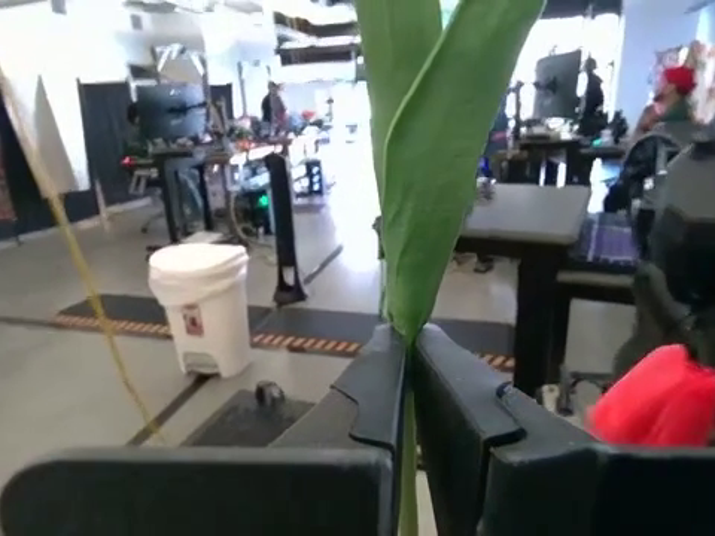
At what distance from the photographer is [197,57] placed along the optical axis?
14.963ft

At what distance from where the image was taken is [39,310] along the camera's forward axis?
3.363 metres

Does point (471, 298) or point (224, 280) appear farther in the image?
point (471, 298)

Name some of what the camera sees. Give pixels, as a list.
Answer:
- long leaf (440,134)

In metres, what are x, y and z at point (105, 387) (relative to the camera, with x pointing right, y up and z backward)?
(-1.263, -0.600, -2.401)

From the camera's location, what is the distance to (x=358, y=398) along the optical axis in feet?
0.231

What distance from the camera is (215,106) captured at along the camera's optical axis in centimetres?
424.3

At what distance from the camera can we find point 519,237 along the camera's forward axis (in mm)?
997

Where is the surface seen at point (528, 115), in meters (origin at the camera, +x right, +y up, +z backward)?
(1.236, 1.107, -3.489)

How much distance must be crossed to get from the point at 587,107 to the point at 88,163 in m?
4.857

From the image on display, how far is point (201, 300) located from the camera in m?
2.237

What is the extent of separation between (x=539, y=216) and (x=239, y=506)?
118.0 cm

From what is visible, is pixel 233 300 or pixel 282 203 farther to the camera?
pixel 282 203

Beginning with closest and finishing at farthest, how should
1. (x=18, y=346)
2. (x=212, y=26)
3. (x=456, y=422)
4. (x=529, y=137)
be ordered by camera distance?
(x=456, y=422)
(x=18, y=346)
(x=529, y=137)
(x=212, y=26)

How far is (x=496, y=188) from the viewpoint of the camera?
150.1 cm

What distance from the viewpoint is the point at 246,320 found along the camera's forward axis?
2.468 metres

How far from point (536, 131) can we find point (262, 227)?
2609 millimetres

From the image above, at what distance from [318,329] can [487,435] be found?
283.8cm
